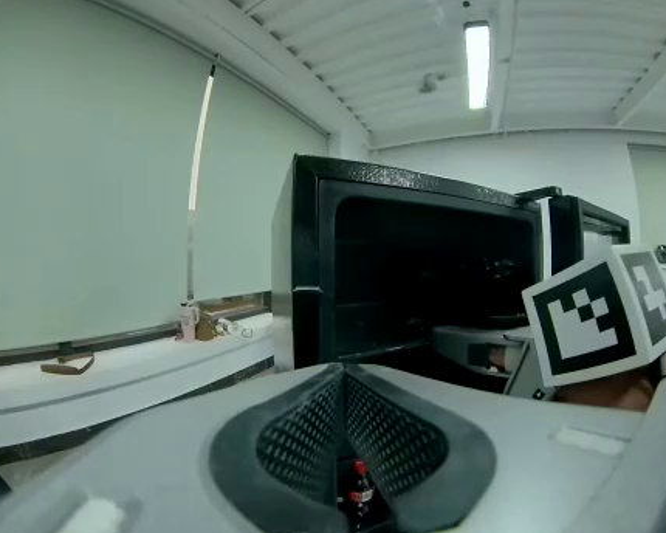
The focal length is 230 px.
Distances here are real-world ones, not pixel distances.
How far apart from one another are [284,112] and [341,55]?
832 mm

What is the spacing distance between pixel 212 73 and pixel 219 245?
1.414 metres

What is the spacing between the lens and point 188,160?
4.626ft

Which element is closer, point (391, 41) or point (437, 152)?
point (391, 41)

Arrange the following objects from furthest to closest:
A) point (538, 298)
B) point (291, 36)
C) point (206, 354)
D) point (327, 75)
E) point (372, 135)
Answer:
point (372, 135) > point (327, 75) > point (291, 36) > point (206, 354) > point (538, 298)

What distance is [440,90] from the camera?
2.184m

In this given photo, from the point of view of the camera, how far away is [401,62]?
182.1 centimetres

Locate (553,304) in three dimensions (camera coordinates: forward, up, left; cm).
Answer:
(11.2, -2.6, -13.7)

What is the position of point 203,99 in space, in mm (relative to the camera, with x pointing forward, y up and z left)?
(1408, 1257, 998)

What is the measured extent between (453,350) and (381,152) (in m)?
3.943

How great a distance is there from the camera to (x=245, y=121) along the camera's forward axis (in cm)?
177.7

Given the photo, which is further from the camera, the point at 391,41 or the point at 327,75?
the point at 327,75

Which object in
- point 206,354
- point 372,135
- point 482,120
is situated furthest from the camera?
point 372,135

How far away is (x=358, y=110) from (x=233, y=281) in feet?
8.843

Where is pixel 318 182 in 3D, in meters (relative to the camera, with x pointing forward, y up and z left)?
(0.183, 0.069, 0.012)

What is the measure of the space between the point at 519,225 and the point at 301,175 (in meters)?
0.331

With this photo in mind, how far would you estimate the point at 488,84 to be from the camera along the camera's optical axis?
5.112 ft

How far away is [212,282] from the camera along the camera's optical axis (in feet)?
5.523

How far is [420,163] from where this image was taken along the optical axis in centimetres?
328.7

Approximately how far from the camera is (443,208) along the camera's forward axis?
0.229m

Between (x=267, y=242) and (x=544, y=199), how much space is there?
209.4 centimetres

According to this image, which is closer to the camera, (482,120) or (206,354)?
(206,354)

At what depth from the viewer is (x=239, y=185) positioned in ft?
5.957
